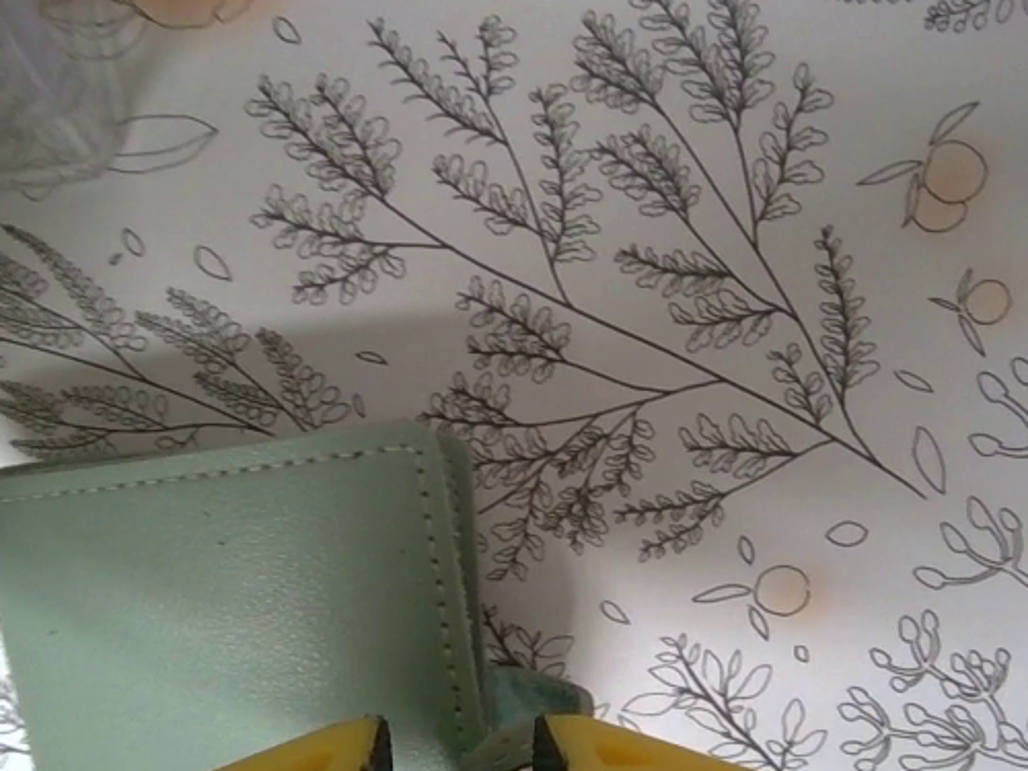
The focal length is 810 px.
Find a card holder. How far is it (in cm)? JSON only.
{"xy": [204, 607], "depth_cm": 10.8}
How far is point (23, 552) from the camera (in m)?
0.112
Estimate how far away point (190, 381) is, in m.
0.131
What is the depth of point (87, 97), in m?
0.124
